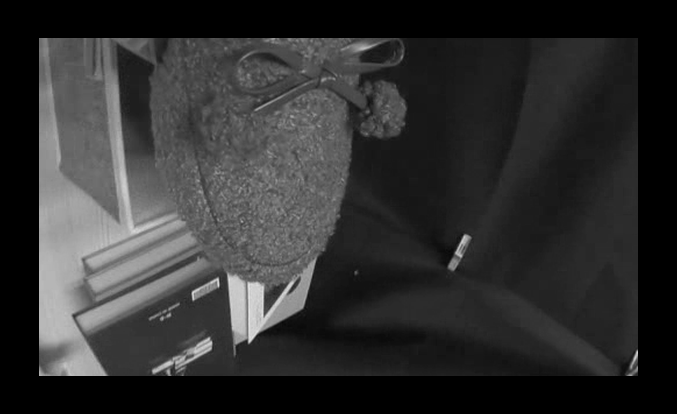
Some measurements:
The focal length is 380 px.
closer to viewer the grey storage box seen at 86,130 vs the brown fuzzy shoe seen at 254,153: the brown fuzzy shoe
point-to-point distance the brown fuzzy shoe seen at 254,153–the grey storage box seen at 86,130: 0.170 metres
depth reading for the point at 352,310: 0.944 metres
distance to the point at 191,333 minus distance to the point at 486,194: -0.580 metres
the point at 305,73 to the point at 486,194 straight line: 0.959 metres
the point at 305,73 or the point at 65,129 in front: the point at 305,73
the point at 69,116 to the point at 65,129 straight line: 0.029 metres
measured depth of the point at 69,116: 0.230 metres
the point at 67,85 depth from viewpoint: 0.216 metres
